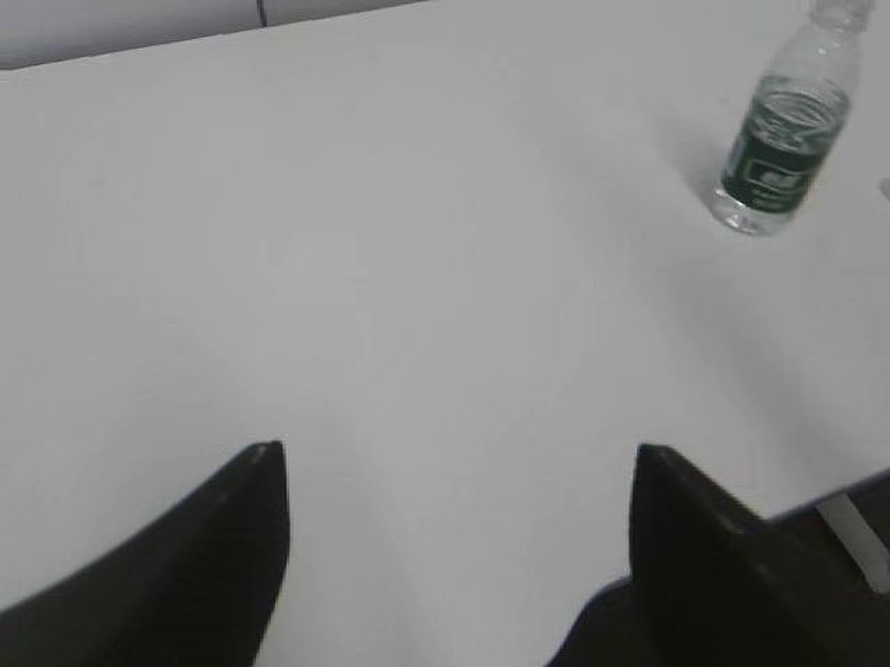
the bottle near column 782, row 132 lateral position vs fingertips	right 21.6 cm
fingertip advance needed to reach the bottle near column 782, row 132	36.4 cm
the bottle near column 782, row 132 offset above or below gripper aim (wrist camera)	up 2.0 cm
